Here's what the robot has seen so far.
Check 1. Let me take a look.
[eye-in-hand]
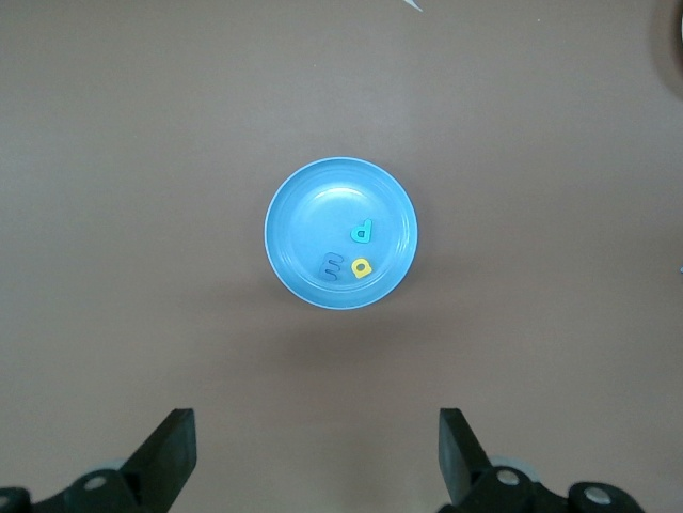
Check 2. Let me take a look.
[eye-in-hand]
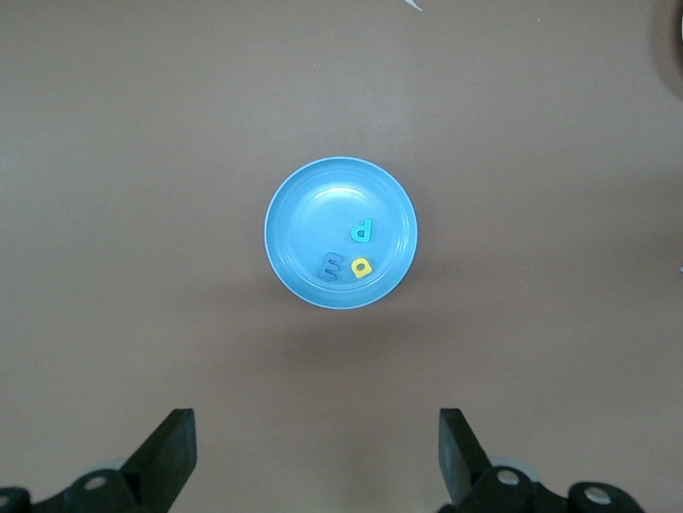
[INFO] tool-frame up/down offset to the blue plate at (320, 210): Up 0.096 m
